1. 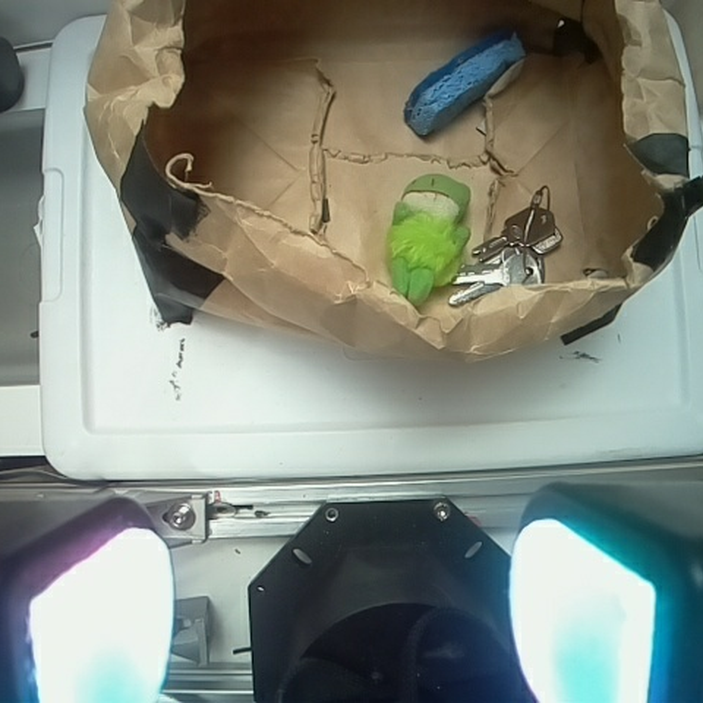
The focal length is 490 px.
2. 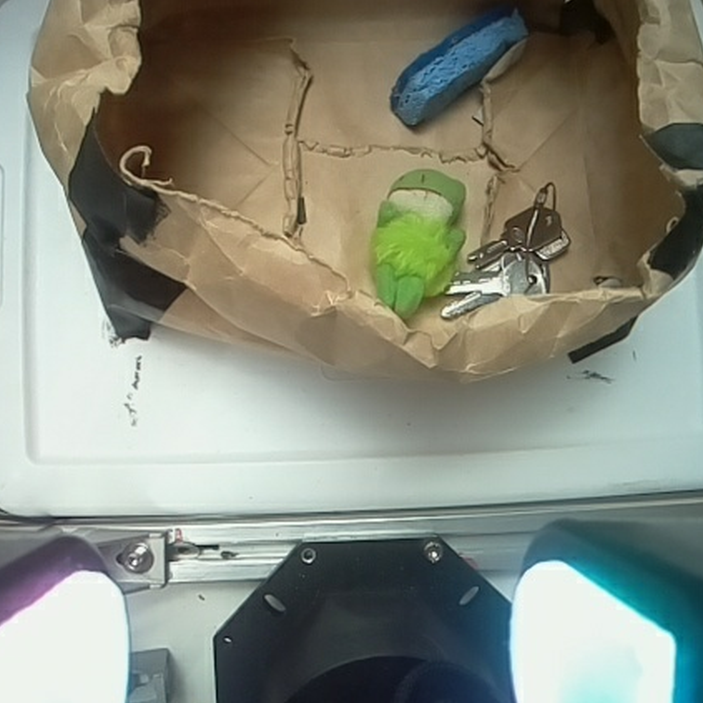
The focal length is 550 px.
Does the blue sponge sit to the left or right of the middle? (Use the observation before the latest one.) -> Right.
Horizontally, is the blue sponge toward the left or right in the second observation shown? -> Right.
